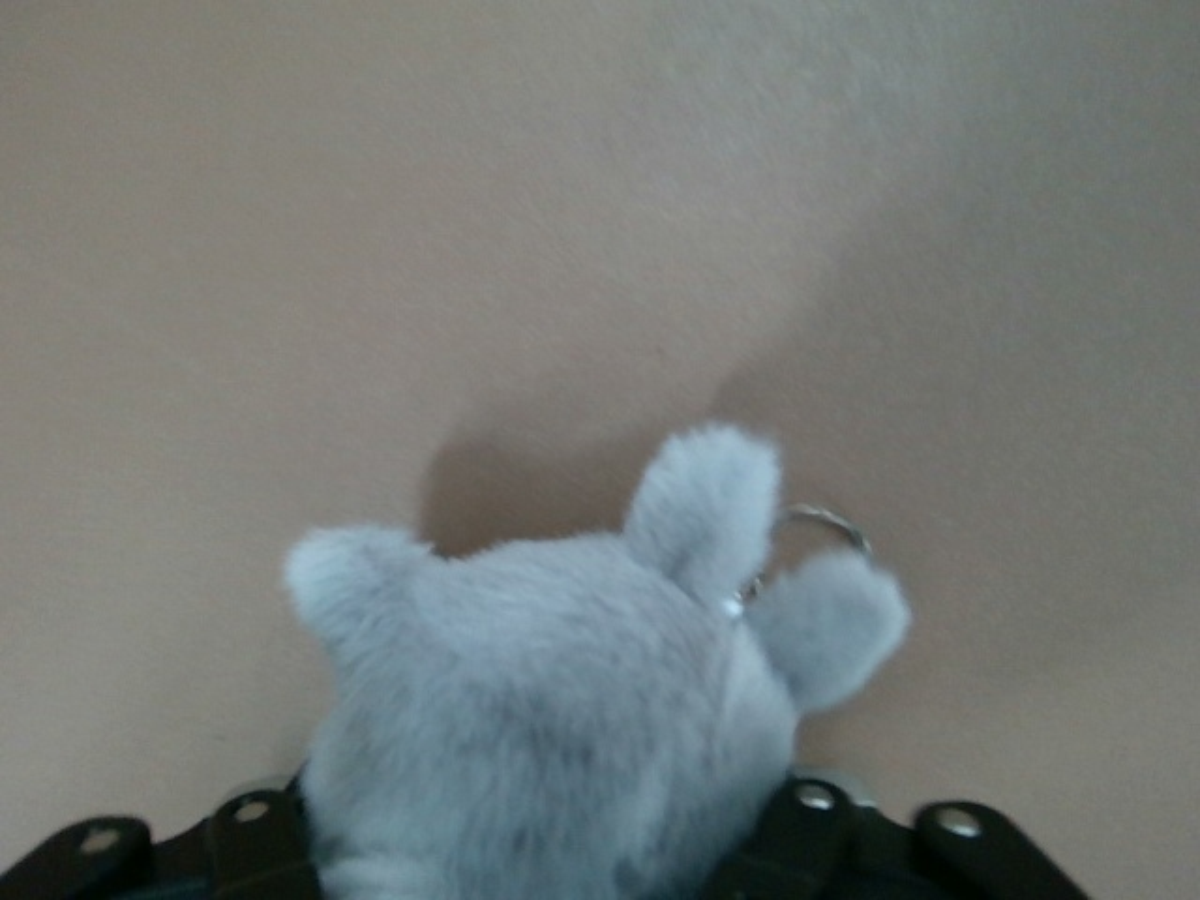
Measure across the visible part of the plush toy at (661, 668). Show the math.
Real size ≈ 11.1 cm
Edges: (308, 763), (905, 603)
Apparent size = √((905 - 308)² + (763 - 603)²) = 618 px
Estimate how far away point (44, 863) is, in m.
0.097
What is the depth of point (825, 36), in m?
0.132
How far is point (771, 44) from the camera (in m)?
0.133
